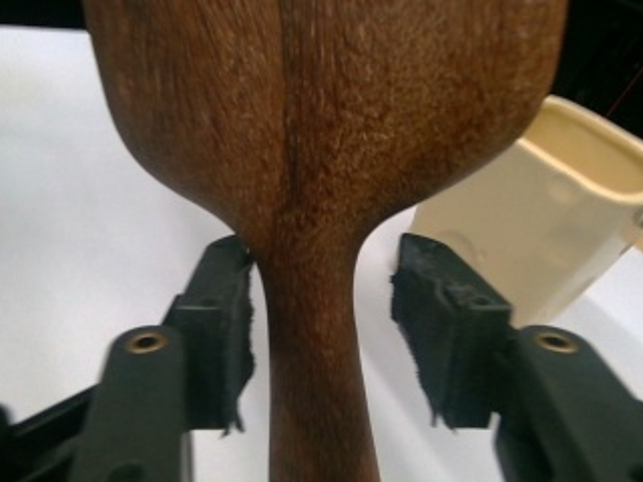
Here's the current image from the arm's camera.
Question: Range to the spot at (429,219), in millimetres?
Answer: about 234 millimetres

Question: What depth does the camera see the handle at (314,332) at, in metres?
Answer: about 0.087 metres

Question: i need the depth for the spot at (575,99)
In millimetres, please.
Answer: about 1631 millimetres

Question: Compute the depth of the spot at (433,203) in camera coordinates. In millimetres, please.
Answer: about 231 millimetres

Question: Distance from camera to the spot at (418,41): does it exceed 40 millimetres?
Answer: yes

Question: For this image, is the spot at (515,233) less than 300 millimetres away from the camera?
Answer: yes

